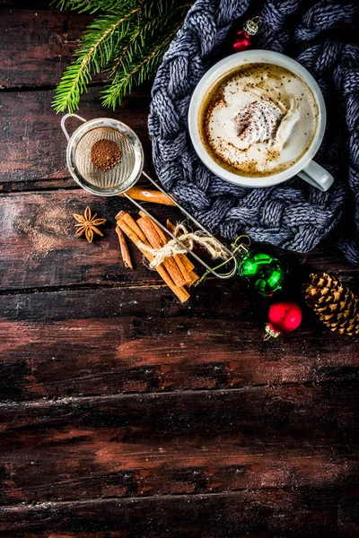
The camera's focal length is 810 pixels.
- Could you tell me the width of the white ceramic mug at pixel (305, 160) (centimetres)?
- 10.0 centimetres.
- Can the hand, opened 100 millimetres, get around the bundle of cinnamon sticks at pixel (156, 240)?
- Yes.
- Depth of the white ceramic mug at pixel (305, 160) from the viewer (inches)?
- 23.2 inches.
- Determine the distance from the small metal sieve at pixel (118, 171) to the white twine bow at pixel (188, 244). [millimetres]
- 78 millimetres.
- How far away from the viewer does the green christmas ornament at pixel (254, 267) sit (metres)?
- 0.606 metres.
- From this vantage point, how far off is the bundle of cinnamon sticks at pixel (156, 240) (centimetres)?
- 63.0 centimetres.
